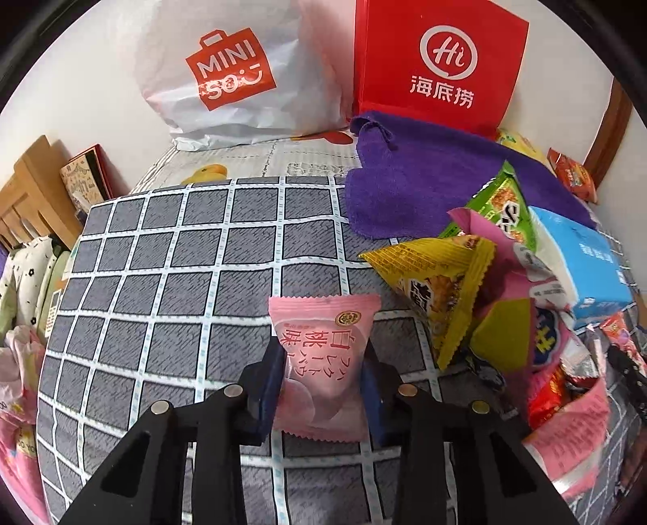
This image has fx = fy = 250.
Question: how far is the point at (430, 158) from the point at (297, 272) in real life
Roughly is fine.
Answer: 241mm.

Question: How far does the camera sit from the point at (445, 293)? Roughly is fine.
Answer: 105mm.

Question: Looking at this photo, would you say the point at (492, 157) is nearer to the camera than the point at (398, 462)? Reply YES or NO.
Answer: NO.

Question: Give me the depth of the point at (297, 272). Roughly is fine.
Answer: 156mm.

